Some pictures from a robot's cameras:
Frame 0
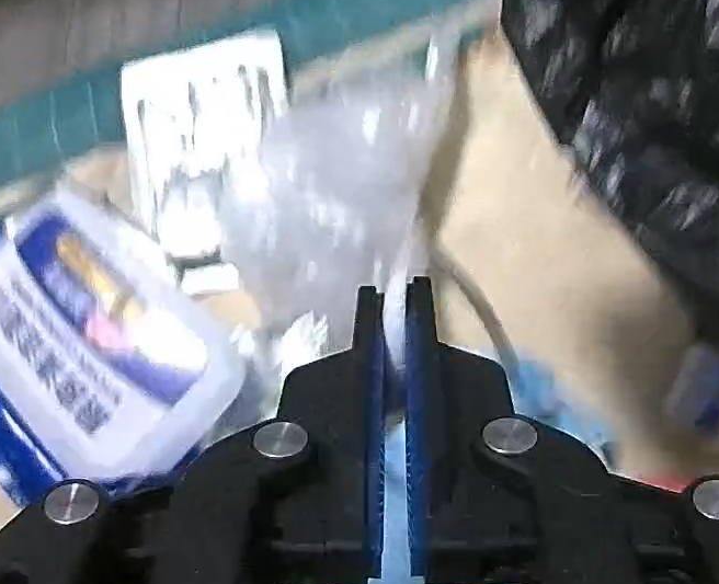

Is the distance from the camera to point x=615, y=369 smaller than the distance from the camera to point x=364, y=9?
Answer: Yep.
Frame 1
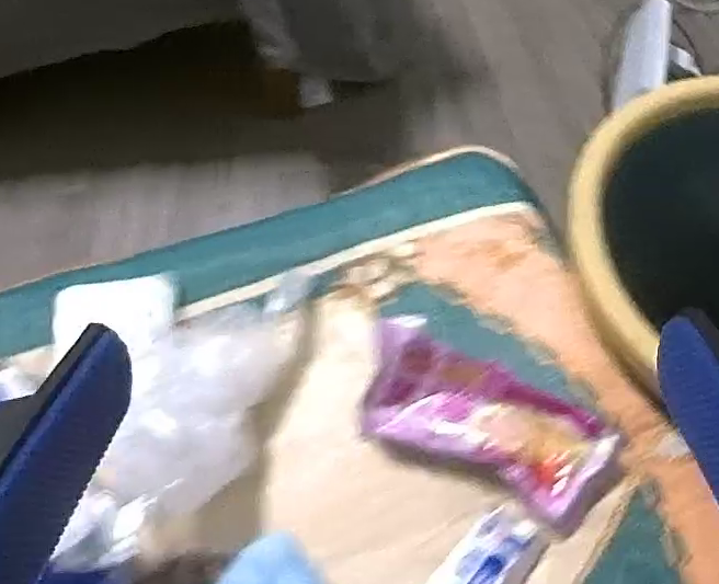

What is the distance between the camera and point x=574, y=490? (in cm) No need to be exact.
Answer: Estimated at 26 cm.
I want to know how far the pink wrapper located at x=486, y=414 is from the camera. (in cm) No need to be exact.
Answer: About 29 cm from the camera.
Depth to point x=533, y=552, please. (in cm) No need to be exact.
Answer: It's 26 cm away.
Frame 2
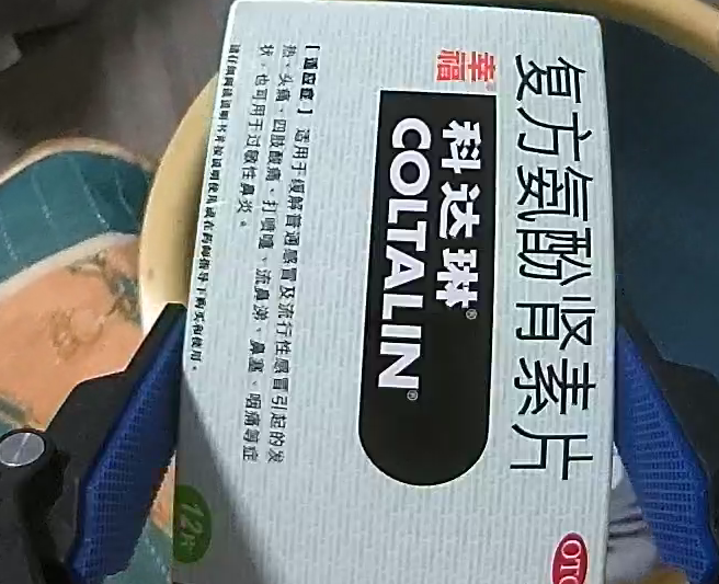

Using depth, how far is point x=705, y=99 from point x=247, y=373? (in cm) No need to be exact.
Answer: That's roughly 24 cm.
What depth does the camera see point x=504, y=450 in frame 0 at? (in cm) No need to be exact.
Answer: Roughly 8 cm from the viewpoint.
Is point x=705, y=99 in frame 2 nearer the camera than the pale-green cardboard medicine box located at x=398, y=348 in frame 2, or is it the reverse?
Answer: The pale-green cardboard medicine box located at x=398, y=348 in frame 2 is in front.
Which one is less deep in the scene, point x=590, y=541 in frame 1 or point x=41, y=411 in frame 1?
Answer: Point x=41, y=411 in frame 1 is nearer.
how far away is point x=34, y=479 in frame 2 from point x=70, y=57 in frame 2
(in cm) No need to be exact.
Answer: I'd say 63 cm.
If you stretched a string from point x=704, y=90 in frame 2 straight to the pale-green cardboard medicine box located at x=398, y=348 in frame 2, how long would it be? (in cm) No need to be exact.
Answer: Somewhere around 22 cm.
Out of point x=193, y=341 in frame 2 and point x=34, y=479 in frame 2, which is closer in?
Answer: Point x=34, y=479 in frame 2 is nearer the lens.
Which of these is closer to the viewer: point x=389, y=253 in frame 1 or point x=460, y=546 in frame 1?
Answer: point x=460, y=546 in frame 1
